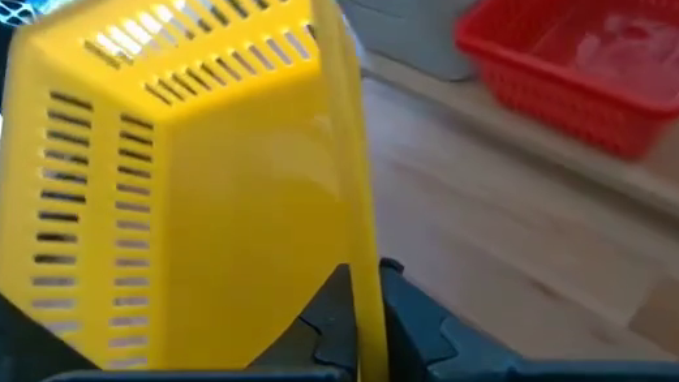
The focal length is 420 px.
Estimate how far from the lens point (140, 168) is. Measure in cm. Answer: 19.4 cm
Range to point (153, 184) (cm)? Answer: 19.6 cm
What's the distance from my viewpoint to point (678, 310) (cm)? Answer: 22.4 cm
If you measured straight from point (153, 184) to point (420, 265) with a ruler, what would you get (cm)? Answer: 17.8 cm
